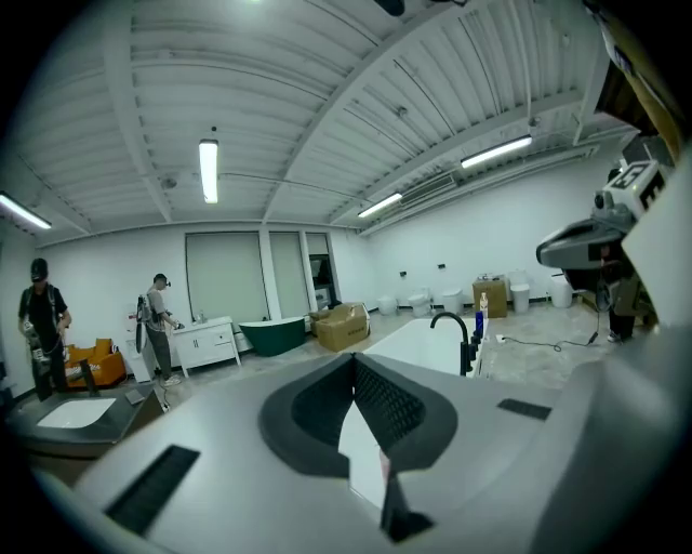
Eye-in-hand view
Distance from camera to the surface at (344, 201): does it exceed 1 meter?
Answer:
yep
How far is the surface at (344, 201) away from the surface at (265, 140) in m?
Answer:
2.24
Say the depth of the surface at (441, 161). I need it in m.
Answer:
2.37
